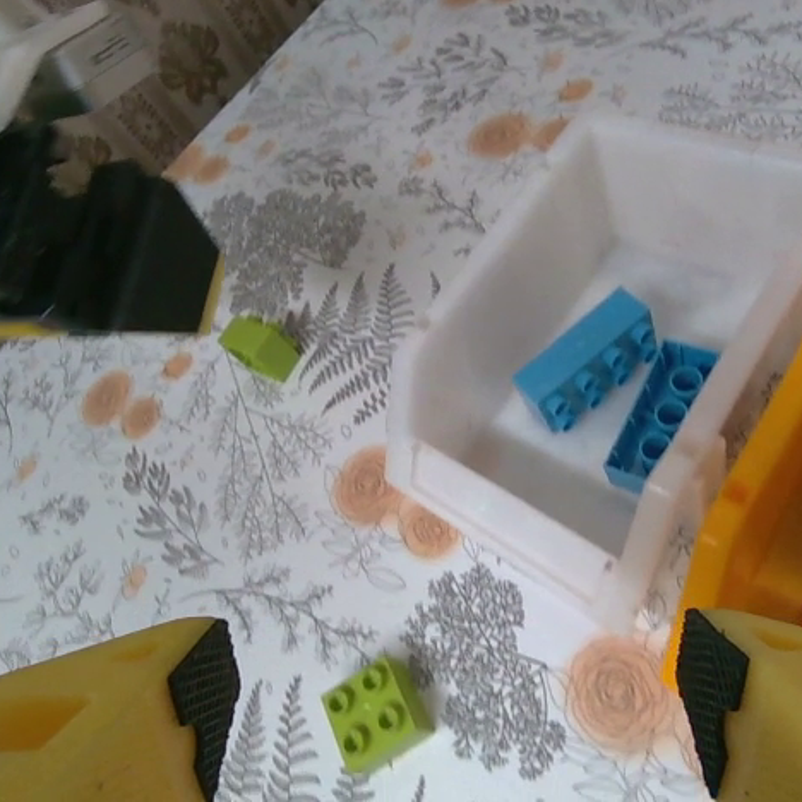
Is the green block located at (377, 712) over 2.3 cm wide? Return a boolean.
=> True
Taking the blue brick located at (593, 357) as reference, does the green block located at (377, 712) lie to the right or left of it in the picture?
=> Left
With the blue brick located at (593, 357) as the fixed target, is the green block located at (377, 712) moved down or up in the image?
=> Up
